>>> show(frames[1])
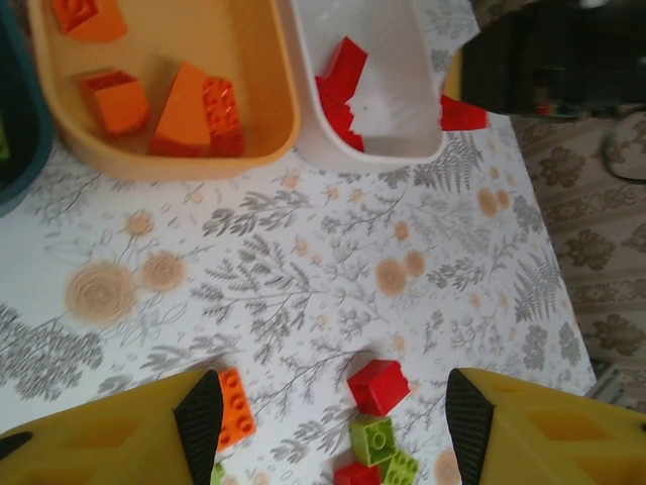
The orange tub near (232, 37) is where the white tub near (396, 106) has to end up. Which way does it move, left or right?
Left.
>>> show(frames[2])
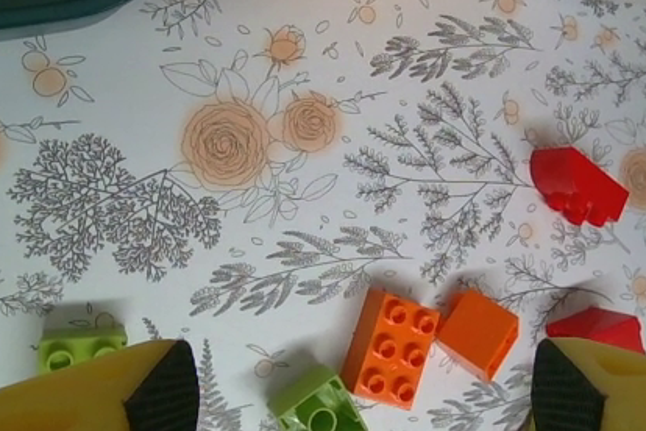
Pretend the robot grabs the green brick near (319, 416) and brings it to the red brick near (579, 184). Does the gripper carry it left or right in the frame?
Right.
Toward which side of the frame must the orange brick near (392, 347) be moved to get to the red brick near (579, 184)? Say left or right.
Right.
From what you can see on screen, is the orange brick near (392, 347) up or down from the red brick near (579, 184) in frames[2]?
Down.
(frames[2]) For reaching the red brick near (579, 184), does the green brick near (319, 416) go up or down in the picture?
Up.
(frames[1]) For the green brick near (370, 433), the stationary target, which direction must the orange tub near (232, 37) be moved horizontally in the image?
Right.
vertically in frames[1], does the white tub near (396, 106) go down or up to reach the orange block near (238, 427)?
Down.
